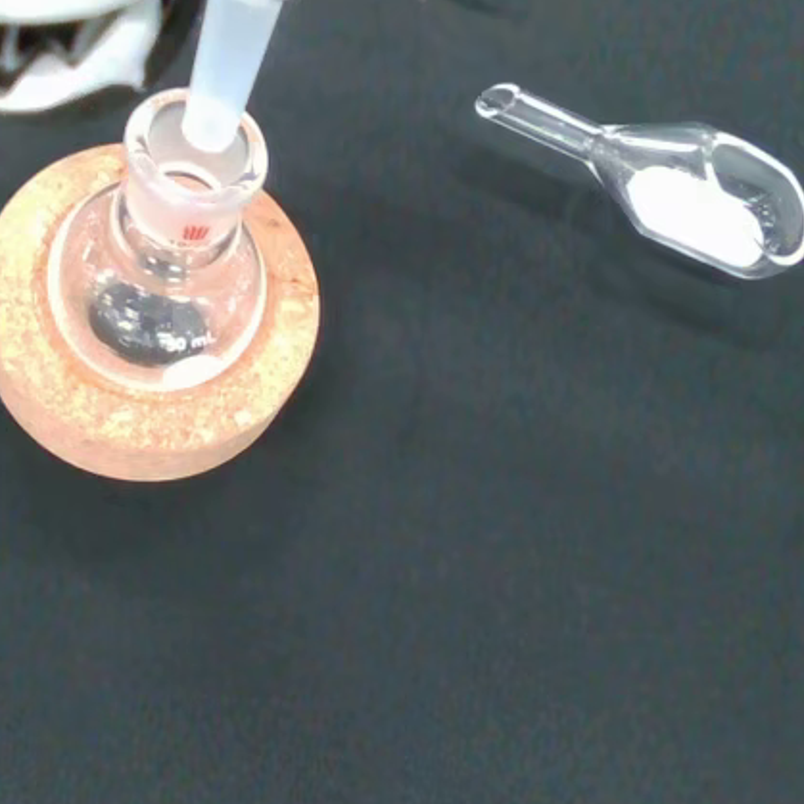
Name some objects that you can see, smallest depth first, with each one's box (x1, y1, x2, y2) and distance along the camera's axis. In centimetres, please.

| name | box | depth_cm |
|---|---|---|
| clear glass flask | [48, 90, 267, 391] | 24.5 |
| clear glass tube | [476, 84, 603, 163] | 34.1 |

